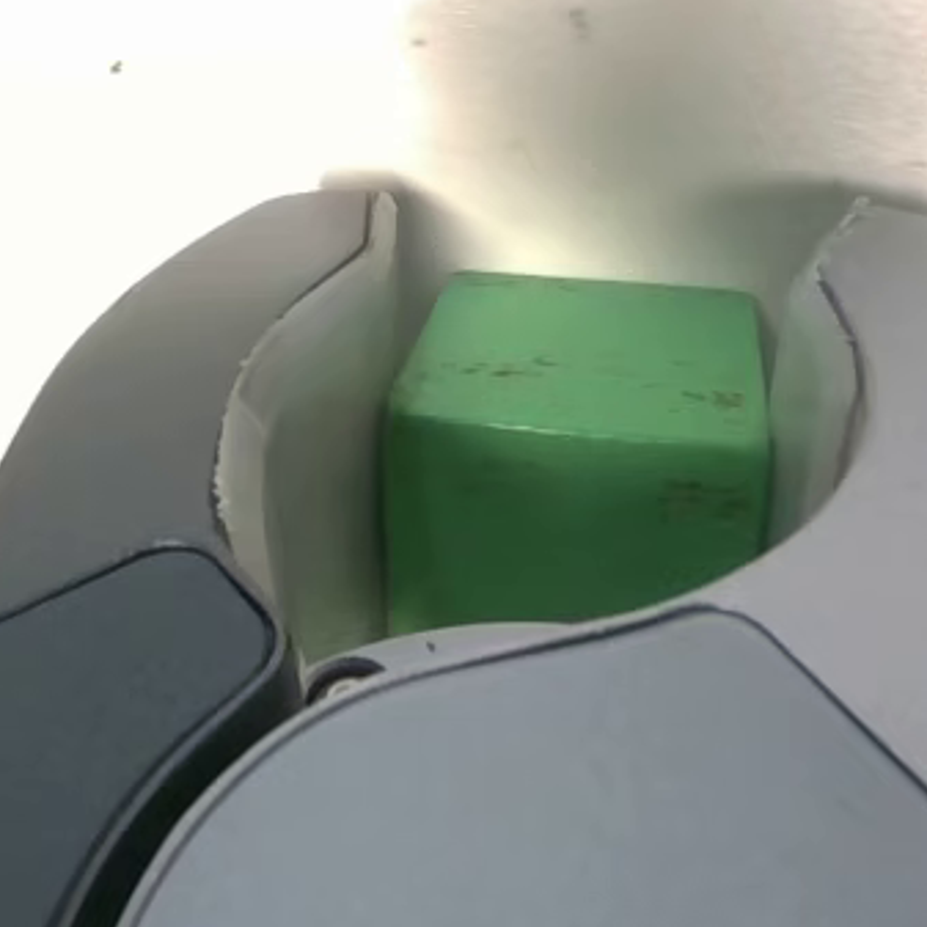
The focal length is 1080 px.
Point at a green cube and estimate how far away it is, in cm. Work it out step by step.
Location: (573, 438)
Opposite edges: (383, 452), (768, 452)
Span in the image = 768 - 383 = 385 px
Physical span ≈ 4.0 cm
Depth = focal length × physical span / span in the image = 1080 × 4.0 / 385 = 11.2 cm
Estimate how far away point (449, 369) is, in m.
0.12
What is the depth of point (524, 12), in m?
0.14
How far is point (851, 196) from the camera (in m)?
0.14
